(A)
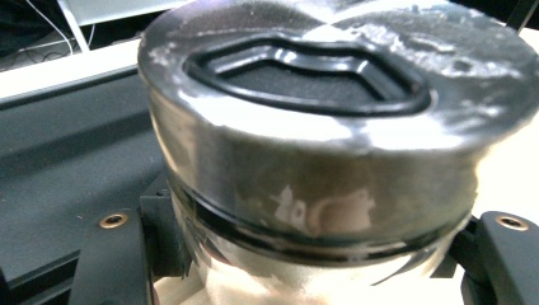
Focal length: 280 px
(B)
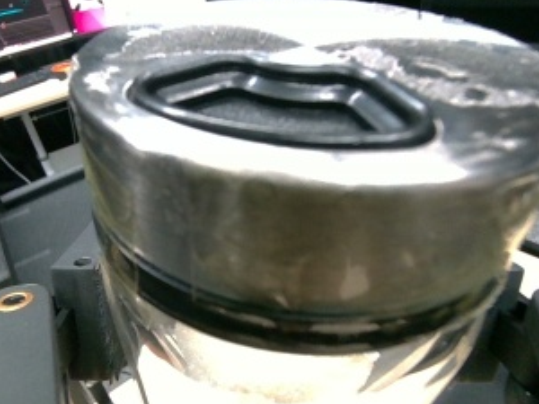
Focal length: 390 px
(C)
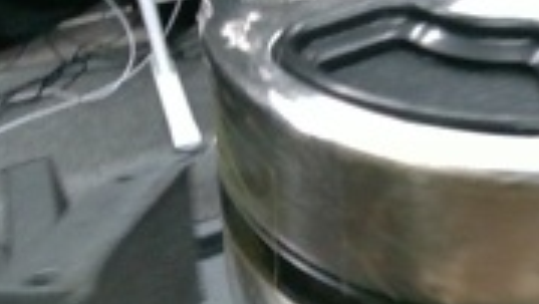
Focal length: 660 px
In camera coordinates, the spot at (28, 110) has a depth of 6 ft.
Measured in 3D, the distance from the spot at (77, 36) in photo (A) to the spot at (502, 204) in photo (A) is 6 ft.
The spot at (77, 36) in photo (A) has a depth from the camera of 5 ft.
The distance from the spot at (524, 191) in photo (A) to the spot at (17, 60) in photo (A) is 7 ft.
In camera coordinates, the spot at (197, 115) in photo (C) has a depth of 6 ft.
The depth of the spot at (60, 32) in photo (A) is 5 ft.
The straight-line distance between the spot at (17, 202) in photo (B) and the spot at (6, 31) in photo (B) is 5 ft.
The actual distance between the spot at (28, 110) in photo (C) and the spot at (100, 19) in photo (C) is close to 1 ft.
